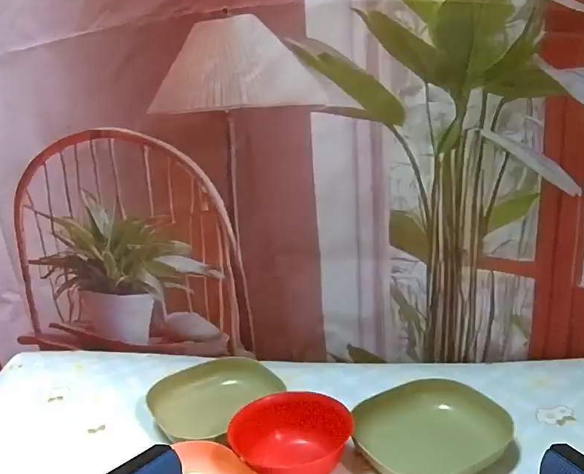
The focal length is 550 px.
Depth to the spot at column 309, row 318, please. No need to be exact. 782mm
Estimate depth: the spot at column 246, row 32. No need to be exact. 675mm
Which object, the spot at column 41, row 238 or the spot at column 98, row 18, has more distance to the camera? the spot at column 41, row 238
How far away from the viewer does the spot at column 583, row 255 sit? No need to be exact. 646mm
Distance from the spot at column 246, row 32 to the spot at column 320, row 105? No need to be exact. 136mm
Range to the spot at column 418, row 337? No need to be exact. 746mm
